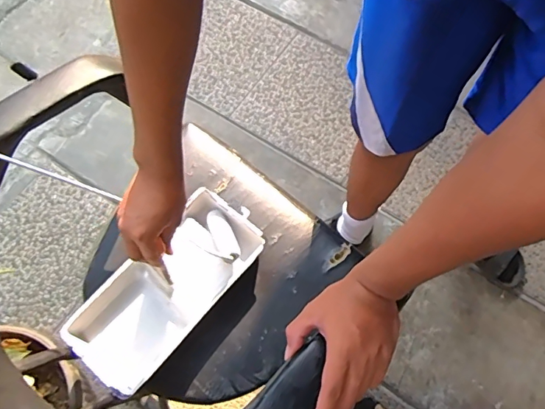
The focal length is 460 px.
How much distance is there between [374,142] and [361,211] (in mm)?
353

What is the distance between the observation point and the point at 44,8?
5.923 feet

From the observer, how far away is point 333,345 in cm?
47.3

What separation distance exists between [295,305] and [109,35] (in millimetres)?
1385

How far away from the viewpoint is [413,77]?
1.990 ft

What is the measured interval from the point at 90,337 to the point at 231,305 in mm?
232

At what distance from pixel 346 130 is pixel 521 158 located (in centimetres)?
111.9

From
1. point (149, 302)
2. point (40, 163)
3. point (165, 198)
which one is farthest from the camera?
point (40, 163)

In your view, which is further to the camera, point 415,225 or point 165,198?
point 165,198

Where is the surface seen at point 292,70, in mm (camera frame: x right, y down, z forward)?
(66, -433, 1489)

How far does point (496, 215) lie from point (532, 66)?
389 millimetres

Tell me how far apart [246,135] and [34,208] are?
2.125 feet

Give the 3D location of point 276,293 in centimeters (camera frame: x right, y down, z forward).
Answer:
(0.7, 15.2, 78.7)

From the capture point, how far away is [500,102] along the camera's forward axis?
700 mm

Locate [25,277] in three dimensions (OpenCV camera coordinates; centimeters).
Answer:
(-66.6, 19.7, 125.6)

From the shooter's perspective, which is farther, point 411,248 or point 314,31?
point 314,31

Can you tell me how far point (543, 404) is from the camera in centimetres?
111.2

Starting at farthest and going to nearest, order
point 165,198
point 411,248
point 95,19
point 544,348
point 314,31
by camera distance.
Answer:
point 95,19 → point 314,31 → point 544,348 → point 165,198 → point 411,248

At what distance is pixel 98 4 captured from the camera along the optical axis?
180.1 centimetres

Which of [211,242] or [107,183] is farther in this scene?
[107,183]

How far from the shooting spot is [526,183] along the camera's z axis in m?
0.299

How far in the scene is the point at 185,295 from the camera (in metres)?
0.747

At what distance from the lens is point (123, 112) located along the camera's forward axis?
1414 millimetres
